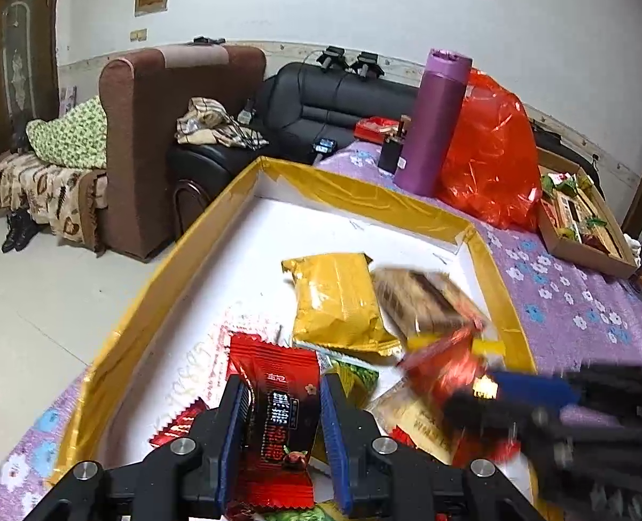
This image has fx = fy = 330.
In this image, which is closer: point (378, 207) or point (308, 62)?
point (378, 207)

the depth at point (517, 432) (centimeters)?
around 9.7 cm

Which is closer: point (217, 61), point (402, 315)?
point (402, 315)

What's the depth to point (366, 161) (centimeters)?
around 51.1 cm

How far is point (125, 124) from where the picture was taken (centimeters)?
around 97.0 cm

